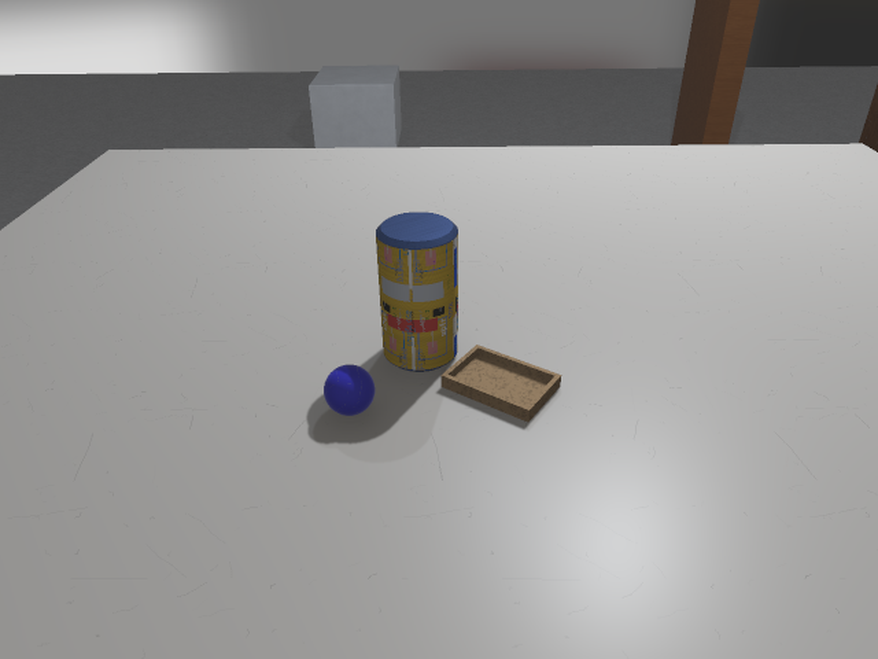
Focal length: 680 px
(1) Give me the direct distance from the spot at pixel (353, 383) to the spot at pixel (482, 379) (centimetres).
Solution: 11.4
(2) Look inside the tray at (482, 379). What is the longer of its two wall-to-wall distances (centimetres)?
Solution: 7.4
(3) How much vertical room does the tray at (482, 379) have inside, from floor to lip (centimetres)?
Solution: 0.8
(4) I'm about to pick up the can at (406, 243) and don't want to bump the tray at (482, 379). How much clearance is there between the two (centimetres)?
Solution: 1.1
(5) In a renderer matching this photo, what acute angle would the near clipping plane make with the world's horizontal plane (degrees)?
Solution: 58
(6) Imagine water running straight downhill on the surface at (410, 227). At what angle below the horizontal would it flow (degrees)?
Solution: 0
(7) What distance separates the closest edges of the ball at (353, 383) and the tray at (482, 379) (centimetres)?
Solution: 5.8
